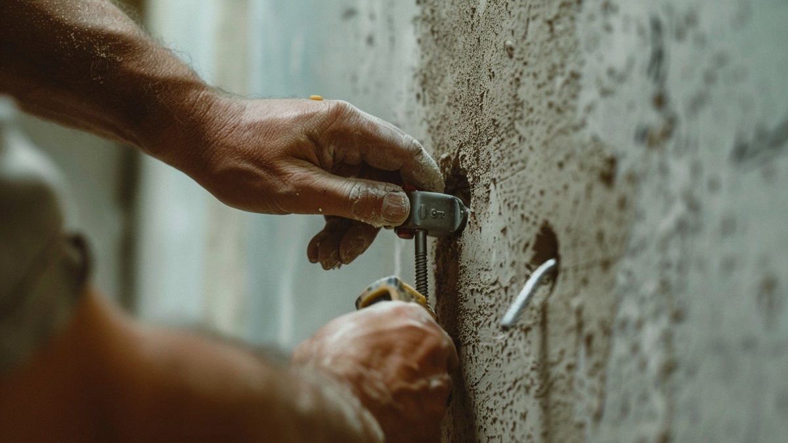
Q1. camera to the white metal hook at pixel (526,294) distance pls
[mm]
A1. About 489 millimetres

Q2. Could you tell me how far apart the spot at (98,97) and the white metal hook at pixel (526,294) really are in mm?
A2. About 394 millimetres

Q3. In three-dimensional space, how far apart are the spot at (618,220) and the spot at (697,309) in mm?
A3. About 64 millimetres

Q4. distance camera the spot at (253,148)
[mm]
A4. About 630 millimetres

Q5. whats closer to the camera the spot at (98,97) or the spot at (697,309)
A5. The spot at (697,309)

